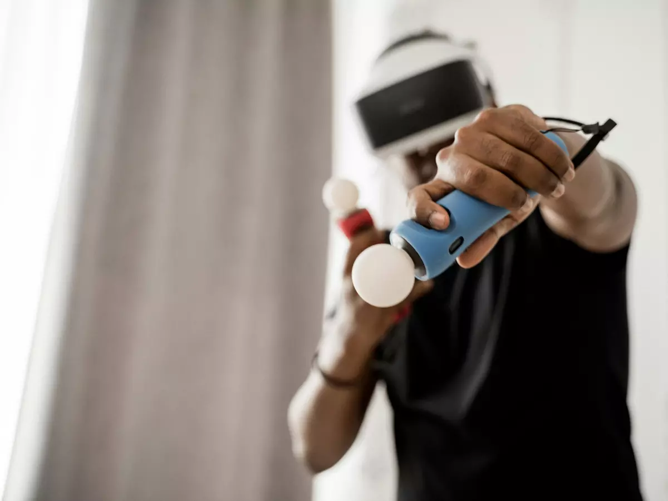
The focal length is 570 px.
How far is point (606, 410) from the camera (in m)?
0.693
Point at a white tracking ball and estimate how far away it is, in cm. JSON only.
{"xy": [383, 275], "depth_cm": 39.5}
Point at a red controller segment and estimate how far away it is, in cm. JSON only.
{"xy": [355, 227], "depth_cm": 72.4}
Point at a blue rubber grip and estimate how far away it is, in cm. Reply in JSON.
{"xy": [458, 228], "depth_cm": 41.7}
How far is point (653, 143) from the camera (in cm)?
101.6
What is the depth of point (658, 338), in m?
0.984
